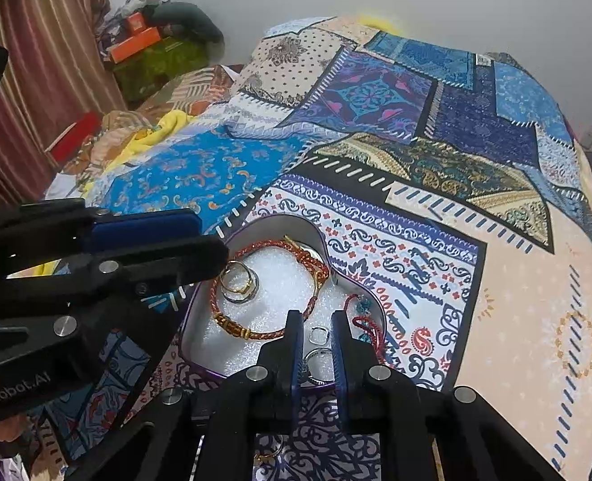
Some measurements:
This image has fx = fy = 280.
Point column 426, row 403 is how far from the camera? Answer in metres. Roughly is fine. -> 0.06 metres
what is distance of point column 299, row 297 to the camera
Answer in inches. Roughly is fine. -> 6 inches
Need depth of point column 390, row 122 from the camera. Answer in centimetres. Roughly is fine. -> 37 centimetres
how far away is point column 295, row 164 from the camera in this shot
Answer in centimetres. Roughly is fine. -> 25 centimetres
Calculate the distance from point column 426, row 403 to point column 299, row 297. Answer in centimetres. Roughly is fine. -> 9 centimetres
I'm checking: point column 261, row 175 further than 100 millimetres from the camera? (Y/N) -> Y
